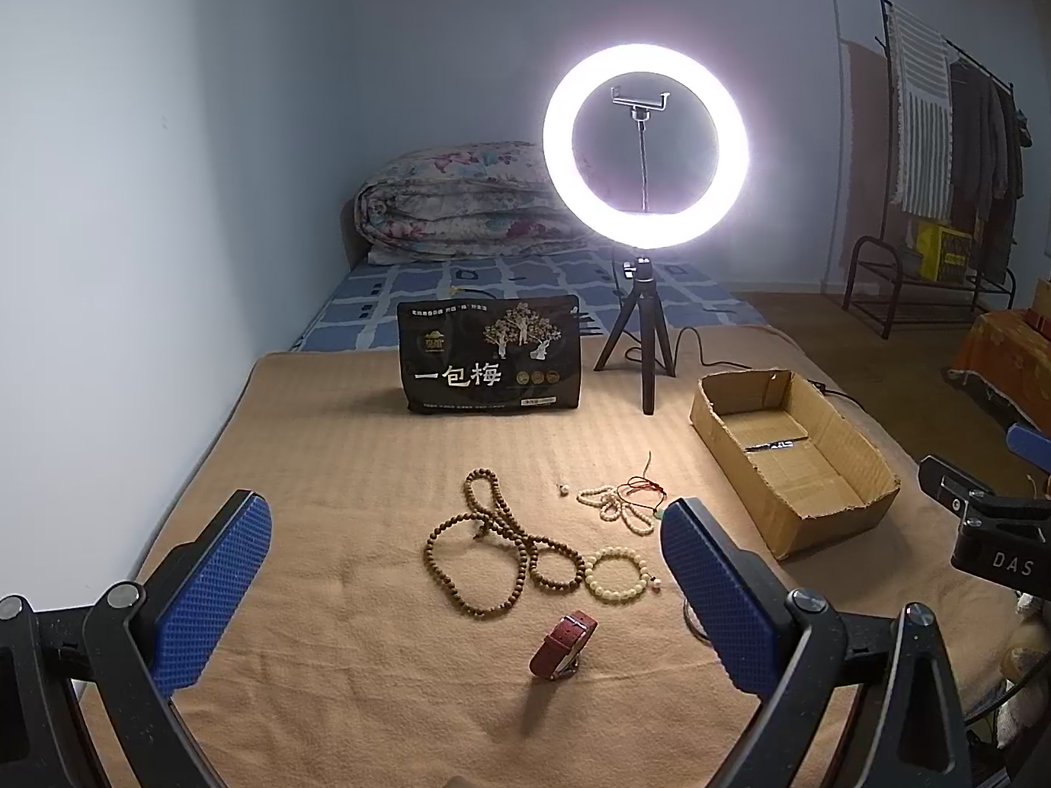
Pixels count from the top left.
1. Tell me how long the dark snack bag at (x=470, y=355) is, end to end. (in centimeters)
23.4
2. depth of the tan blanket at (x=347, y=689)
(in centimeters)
29.3
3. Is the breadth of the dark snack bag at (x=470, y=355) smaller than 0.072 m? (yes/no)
no
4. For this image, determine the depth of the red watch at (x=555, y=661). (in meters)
0.274
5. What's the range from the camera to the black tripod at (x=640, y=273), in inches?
23.1
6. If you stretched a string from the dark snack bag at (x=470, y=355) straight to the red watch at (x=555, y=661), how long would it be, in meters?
0.405
